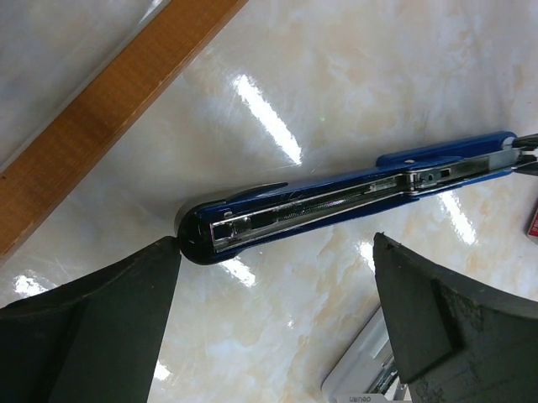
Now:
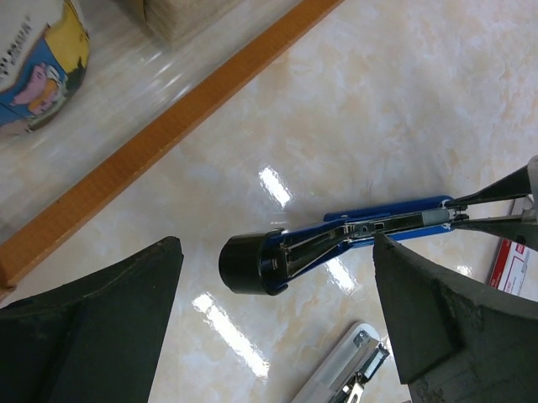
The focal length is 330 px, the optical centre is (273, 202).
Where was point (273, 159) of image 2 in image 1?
[314, 86]
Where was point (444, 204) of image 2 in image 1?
[511, 144]
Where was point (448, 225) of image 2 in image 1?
[512, 169]
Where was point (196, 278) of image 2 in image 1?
hidden
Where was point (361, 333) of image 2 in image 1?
hidden
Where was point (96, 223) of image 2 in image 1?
[72, 197]
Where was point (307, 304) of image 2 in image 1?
[349, 269]
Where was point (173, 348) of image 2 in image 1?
[199, 341]
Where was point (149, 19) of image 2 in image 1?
out of view
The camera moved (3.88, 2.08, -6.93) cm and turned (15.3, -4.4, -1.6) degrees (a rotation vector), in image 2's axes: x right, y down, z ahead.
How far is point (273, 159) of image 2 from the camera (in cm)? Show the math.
Same point in image 1: (314, 86)
Lens distortion: small
Without the rotation = (314, 86) rotated by (-15.3, 4.4, 1.6) degrees = (339, 179)
Disparity in x = 339 - 273 = 66 px
Pixels from centre = 339 - 273 = 66 px
Depth = (focal length × move right - pixels from centre × move ahead) / disparity = (330 × 3.88 - 66 × (-6.93)) / 66 = (1280.4 - (-457.38)) / 66 = 1737.78 / 66 = 26.3 cm
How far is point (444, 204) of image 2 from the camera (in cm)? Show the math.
Same point in image 1: (511, 144)
Lens distortion: small
Without the rotation = (511, 144) rotated by (-15.3, 4.4, 1.6) degrees = (550, 239)
Disparity in x = 550 - 444 = 106 px
Pixels from centre = 550 - 273 = 277 px
Depth = (focal length × move right - pixels from centre × move ahead) / disparity = (330 × 3.88 - 277 × (-6.93)) / 106 = (1280.4 - (-1919.61)) / 106 = 3200.01 / 106 = 30.2 cm
